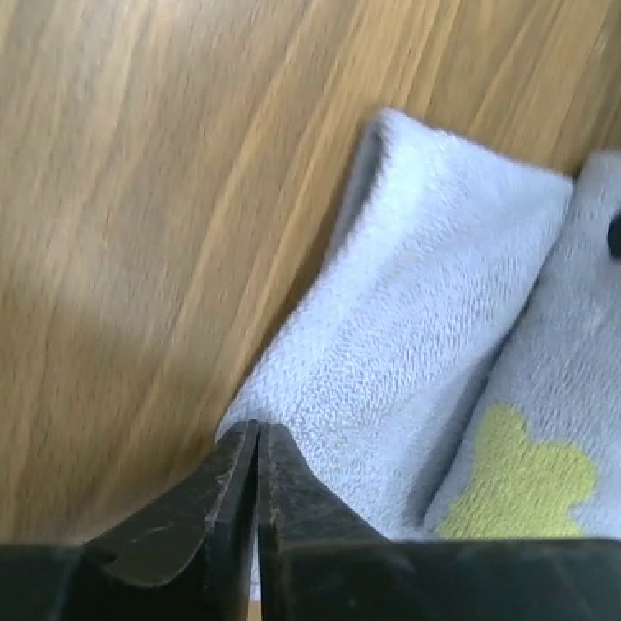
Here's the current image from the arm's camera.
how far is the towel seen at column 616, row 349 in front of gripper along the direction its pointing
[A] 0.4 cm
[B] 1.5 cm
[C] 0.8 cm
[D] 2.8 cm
[D] 2.8 cm
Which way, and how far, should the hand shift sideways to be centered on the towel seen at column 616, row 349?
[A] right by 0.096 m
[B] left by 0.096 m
[A] right by 0.096 m
